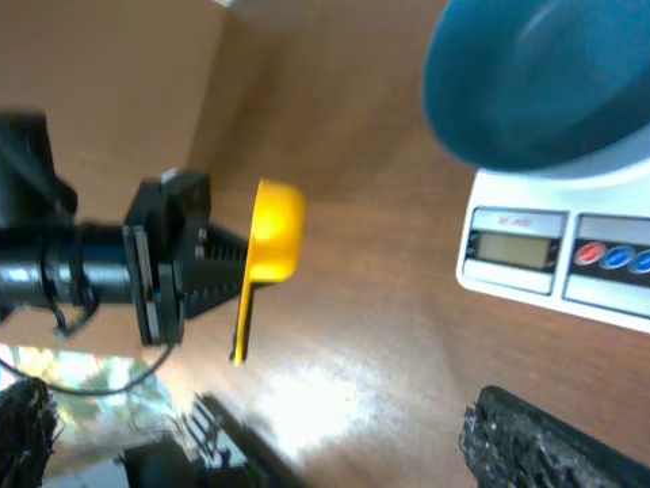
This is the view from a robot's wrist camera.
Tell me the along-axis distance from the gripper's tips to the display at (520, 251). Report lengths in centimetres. 20.5 cm
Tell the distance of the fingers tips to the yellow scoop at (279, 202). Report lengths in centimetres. 18.6 cm
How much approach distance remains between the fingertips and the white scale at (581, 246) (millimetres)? 178 mm
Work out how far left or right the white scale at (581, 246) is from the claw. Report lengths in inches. 7.8 in right
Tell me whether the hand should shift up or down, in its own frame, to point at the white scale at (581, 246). down
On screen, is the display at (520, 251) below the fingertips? no
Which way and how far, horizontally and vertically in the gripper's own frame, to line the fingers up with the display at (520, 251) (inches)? 7.0 in right, then 2.4 in down
